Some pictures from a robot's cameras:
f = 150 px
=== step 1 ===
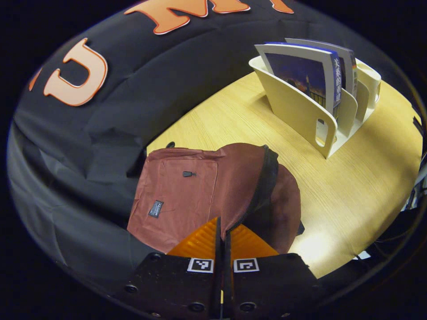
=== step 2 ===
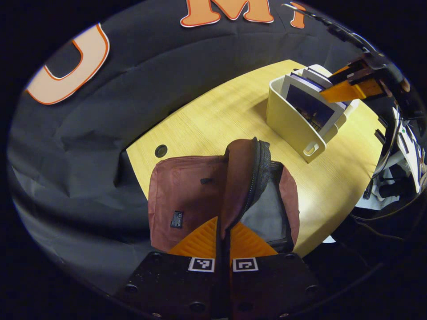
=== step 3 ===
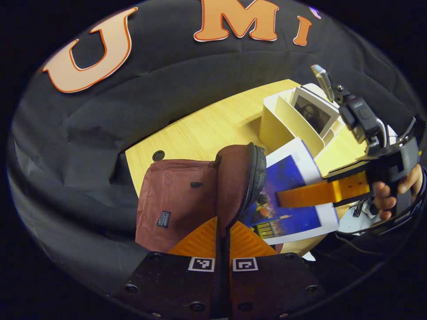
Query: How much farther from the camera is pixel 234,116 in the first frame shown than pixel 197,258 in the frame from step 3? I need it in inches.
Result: 14.3 in.
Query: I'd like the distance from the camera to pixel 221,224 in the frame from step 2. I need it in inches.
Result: 4.5 in.
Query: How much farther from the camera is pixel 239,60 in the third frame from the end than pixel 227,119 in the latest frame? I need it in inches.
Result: 6.0 in.
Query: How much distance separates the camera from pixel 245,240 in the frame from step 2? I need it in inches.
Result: 3.5 in.
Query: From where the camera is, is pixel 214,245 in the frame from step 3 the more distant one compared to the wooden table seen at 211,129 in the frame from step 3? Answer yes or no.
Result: No.
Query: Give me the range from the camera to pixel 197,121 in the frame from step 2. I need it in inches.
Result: 10.2 in.
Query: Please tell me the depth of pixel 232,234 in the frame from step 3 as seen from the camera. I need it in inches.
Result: 3.7 in.
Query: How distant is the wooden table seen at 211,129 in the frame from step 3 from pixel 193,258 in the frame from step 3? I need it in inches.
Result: 9.9 in.
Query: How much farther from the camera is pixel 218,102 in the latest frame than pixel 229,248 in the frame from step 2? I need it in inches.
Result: 9.0 in.
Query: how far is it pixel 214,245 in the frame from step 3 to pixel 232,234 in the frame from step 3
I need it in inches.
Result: 0.7 in.
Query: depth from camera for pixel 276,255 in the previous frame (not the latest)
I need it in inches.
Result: 2.3 in.
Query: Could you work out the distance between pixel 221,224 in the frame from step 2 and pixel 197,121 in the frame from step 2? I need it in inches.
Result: 8.2 in.
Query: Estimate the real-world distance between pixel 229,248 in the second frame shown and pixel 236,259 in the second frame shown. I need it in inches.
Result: 0.8 in.
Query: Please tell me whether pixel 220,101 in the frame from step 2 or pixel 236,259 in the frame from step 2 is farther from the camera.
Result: Pixel 220,101 in the frame from step 2.
